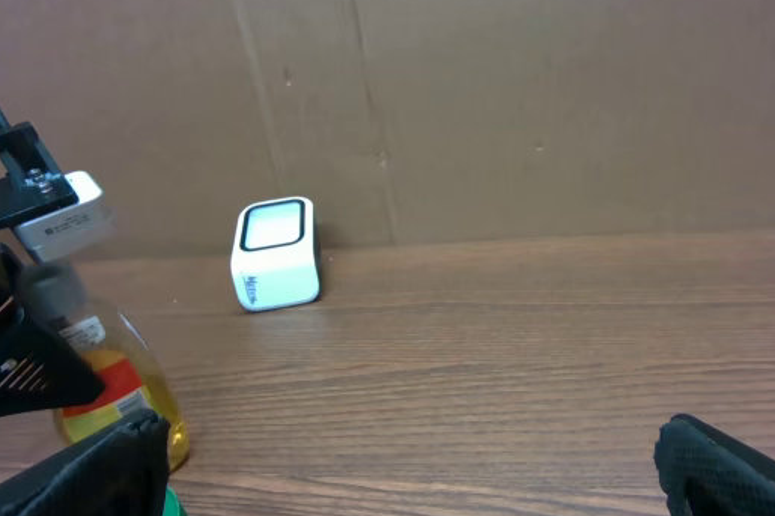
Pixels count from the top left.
What direction, left or right, puts the gripper in line with the bottle near column 97, row 330? Answer: Left
lateral offset of the barcode from the gripper fingers, in cm? Answer: Left: 18.3 cm
What's the forward offset of the bottle near column 97, row 330 from the fingertips along the tool axis, in cm? Answer: Approx. 16.7 cm
